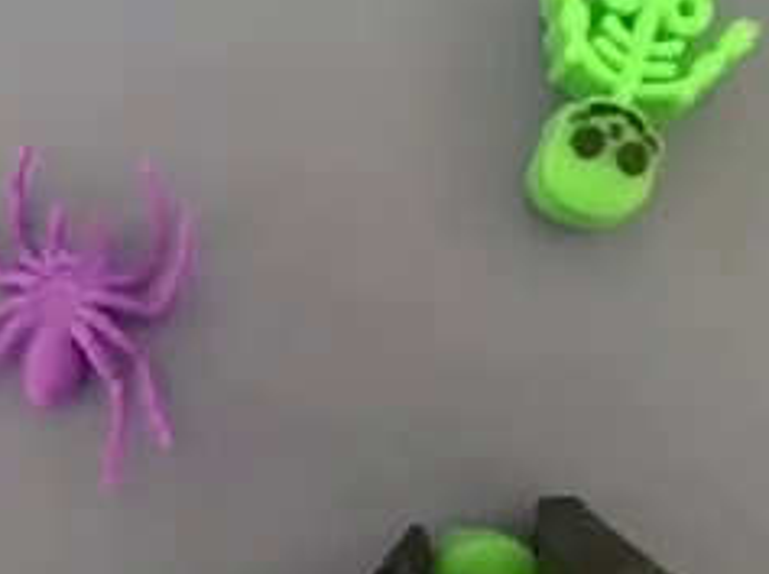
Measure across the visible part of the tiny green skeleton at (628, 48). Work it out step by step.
Actual size ≈ 1.9 cm
Edges: (545, 43), (742, 57)
Size in pixels = √((742 - 545)² + (57 - 43)²) = 197 px
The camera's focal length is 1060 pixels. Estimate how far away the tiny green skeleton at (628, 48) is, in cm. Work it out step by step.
Distance from the camera = focal length × actual size / size in pixels = 1060 × 1.9 / 197 = 10.2 cm
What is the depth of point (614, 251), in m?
0.109
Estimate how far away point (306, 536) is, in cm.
10.9
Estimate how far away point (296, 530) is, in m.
0.109
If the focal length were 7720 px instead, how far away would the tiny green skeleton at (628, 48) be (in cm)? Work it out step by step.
Distance from the camera = focal length × actual size / size in pixels = 7720 × 1.9 / 197 = 74.5 cm
